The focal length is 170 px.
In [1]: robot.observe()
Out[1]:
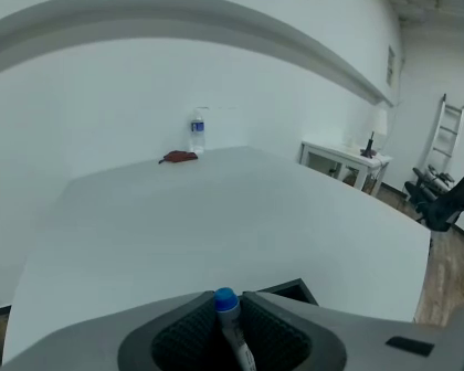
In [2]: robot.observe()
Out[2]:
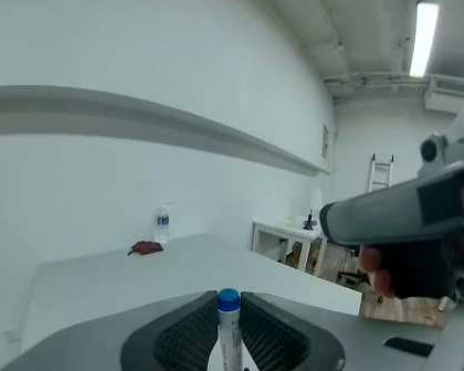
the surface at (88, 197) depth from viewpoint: 557 millimeters
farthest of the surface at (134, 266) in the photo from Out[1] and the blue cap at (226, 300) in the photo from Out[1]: The surface at (134, 266) in the photo from Out[1]
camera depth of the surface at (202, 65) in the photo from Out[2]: 763 millimeters
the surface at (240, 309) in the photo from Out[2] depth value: 88 millimeters
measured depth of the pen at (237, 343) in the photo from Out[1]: 84 millimeters
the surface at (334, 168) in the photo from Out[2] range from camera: 2868 millimeters
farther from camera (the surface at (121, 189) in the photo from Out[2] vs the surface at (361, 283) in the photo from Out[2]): The surface at (361, 283) in the photo from Out[2]
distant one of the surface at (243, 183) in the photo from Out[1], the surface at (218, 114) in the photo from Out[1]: The surface at (218, 114) in the photo from Out[1]
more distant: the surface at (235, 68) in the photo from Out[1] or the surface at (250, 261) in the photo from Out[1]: The surface at (235, 68) in the photo from Out[1]
